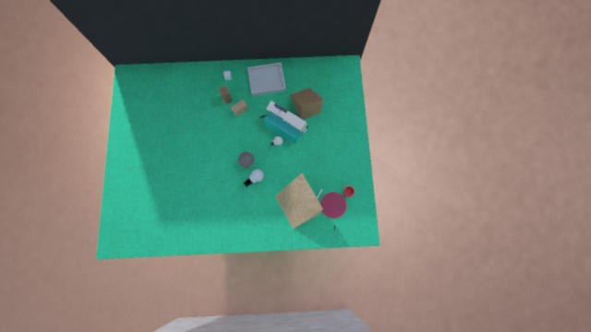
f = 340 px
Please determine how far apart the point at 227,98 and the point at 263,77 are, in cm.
approximately 17 centimetres
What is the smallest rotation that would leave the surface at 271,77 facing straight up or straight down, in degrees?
approximately 0°
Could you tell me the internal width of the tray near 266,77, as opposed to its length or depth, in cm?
approximately 10 centimetres
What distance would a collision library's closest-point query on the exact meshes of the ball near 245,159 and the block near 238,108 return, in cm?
approximately 15 centimetres
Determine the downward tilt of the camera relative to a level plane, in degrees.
approximately 75°
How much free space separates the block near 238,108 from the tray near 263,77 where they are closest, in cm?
approximately 4 centimetres
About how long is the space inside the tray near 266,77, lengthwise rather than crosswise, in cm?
approximately 11 centimetres
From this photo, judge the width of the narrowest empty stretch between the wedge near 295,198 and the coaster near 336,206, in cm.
approximately 1 centimetre
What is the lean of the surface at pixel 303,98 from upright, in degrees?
approximately 44°
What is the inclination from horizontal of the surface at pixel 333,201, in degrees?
approximately 0°
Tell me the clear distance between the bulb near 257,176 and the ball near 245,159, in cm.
approximately 2 centimetres
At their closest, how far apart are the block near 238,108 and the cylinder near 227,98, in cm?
approximately 3 centimetres
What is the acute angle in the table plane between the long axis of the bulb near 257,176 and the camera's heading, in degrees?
approximately 51°
